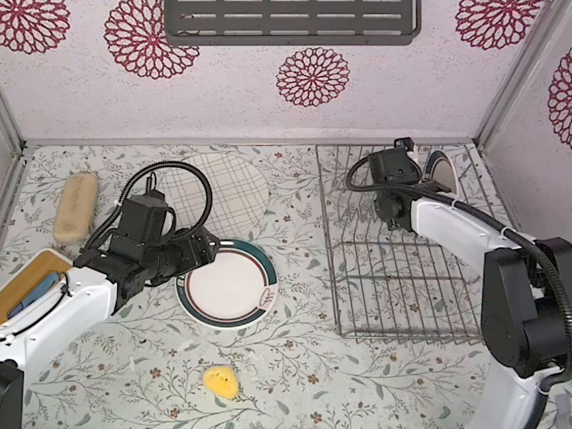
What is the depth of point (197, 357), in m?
0.897
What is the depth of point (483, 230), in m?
0.593
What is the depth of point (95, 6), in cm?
99.3
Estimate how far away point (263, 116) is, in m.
1.234
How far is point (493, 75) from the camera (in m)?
1.139
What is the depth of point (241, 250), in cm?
101.0
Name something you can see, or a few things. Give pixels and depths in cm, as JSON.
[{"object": "green rimmed white plate", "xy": [222, 310], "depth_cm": 93.6}, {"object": "plaid beige plate", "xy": [239, 196], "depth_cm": 112.3}, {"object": "dark rimmed plate in rack", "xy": [439, 163], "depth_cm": 104.8}, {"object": "wire dish rack", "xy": [388, 283], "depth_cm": 97.8}, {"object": "yellow tray with blue item", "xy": [46, 264], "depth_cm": 95.1}, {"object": "yellow cheese toy", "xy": [222, 379], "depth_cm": 84.4}]
